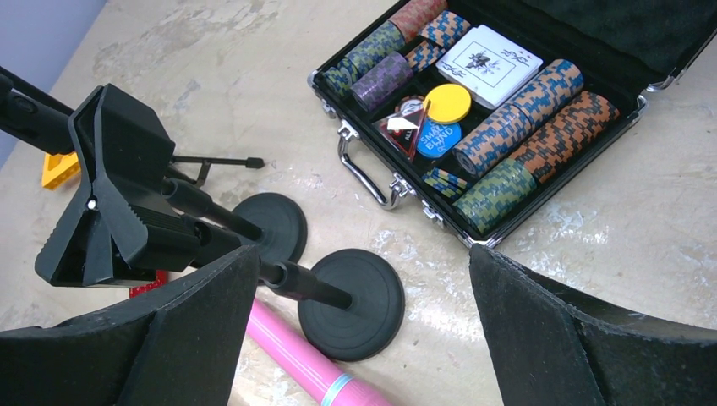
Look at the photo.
Depth order question: does the surface at [652, 325] come after the surface at [468, 145] going away from the camera? Return JSON.
Answer:
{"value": false}
What's the camera's distance to the surface at [190, 332]? Answer in centimeters. Return JSON.
Answer:
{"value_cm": 8.7}
How much distance separates the camera from the surface at [561, 223]? Answer in centimeters. Return JSON.
Answer:
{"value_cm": 34.2}
How far is the surface at [190, 332] located from the surface at [113, 134]? Answer in centimeters. Return JSON.
Answer:
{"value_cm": 9.3}
how far between the surface at [521, 340] and the surface at [468, 145]
Answer in centimeters. Return JSON.
Answer:
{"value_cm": 26.4}
